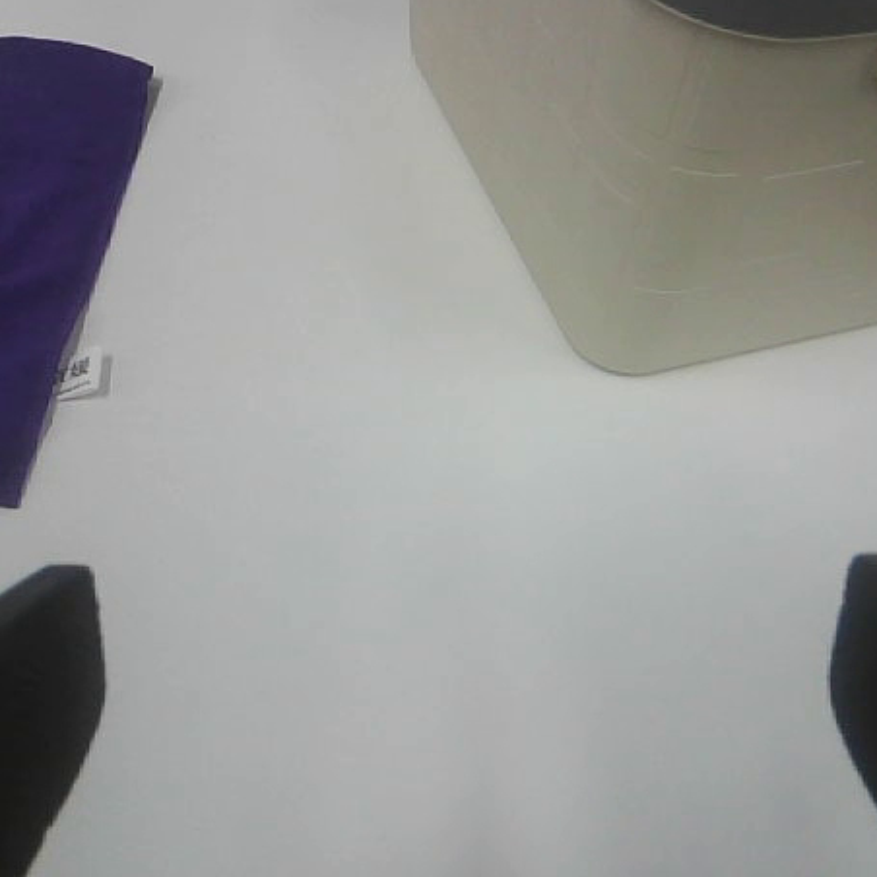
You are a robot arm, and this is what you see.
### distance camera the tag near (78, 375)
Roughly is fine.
435 millimeters.

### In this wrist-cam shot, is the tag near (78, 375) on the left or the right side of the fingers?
Left.

